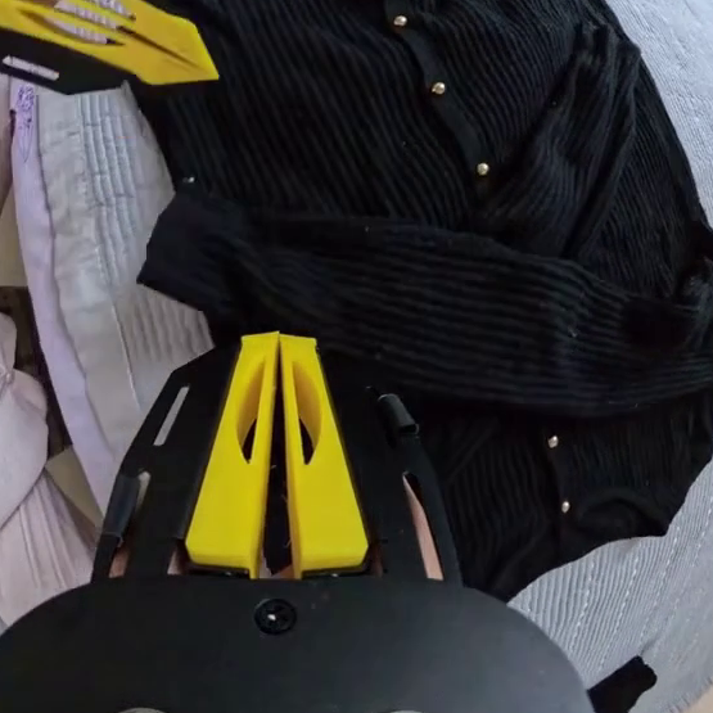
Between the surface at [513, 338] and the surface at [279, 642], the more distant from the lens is the surface at [513, 338].
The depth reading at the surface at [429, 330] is 17 centimetres.
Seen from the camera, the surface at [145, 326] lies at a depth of 17 centimetres.
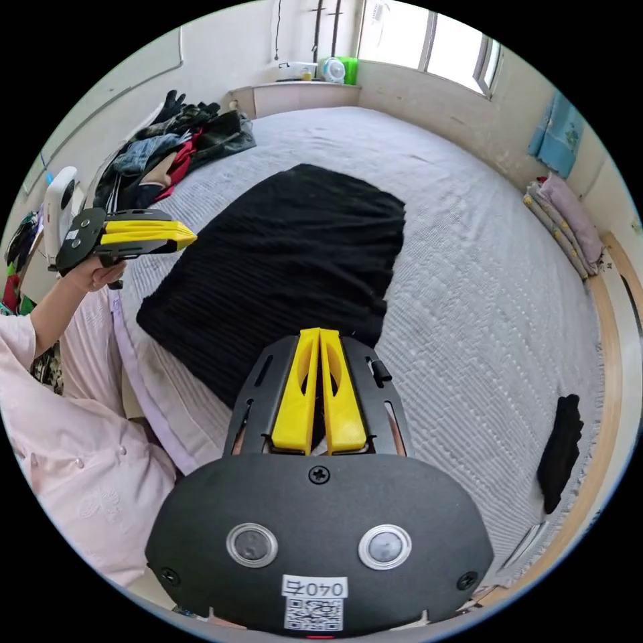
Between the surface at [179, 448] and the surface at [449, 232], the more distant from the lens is the surface at [449, 232].
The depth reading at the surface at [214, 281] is 19 centimetres.
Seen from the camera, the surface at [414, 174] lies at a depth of 34 centimetres.
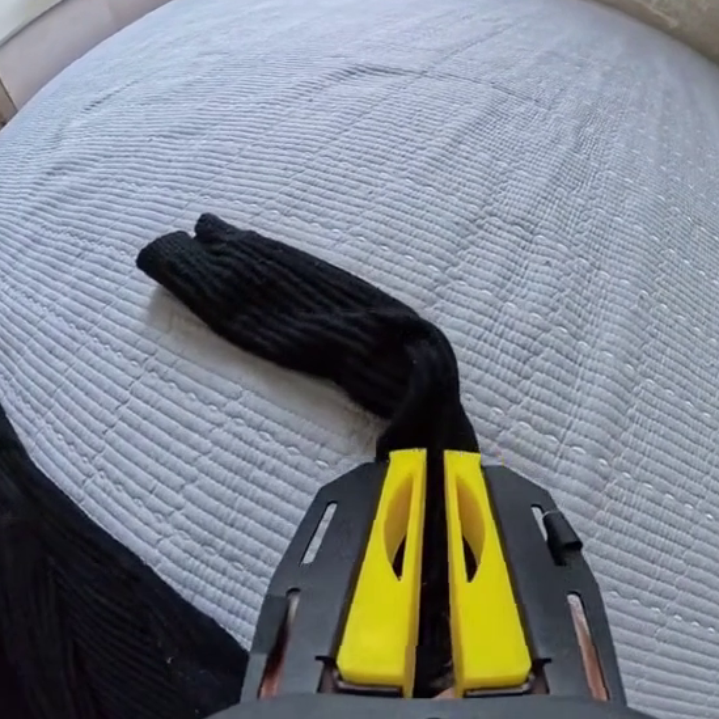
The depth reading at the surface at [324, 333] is 17 centimetres.
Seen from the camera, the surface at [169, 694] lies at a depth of 11 centimetres.
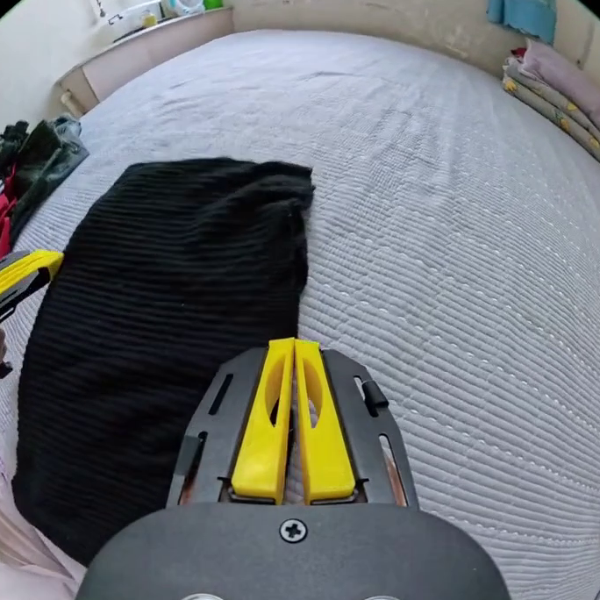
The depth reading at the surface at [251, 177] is 22 centimetres.
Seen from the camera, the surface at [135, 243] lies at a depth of 19 centimetres.
